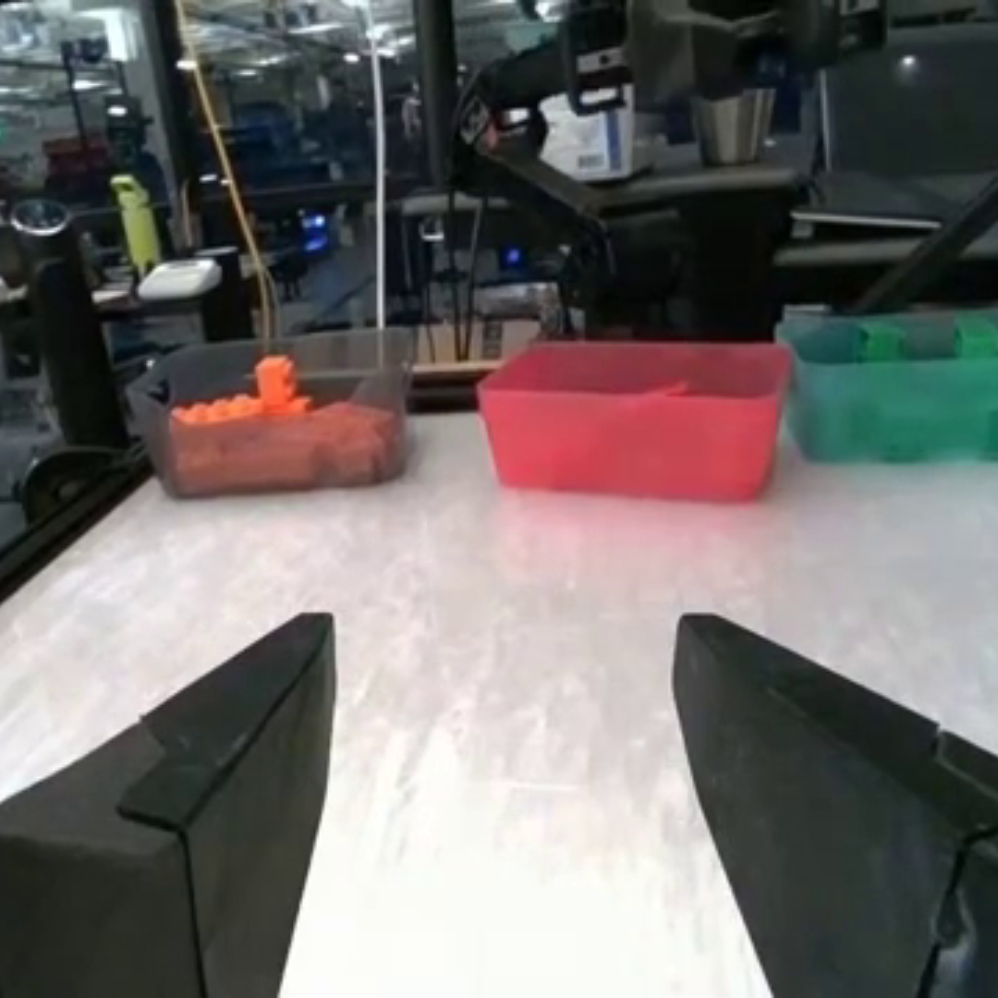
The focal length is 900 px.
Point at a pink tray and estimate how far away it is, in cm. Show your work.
Location: (638, 417)
Edge pixels: (480, 417), (779, 422)
Size in the image = √((779 − 480)² + (422 − 417)²) = 299 px
Real size ≈ 18.0 cm
Distance from the camera = focal length × real size ÷ size in the image = 900 × 18.0 ÷ 299 = 54.2 cm
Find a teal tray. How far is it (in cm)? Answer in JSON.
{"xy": [955, 386], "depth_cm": 53.8}
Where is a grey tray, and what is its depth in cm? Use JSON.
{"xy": [275, 417], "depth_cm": 61.4}
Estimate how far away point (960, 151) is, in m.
1.47
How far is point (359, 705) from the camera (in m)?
0.40
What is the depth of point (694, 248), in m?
0.99
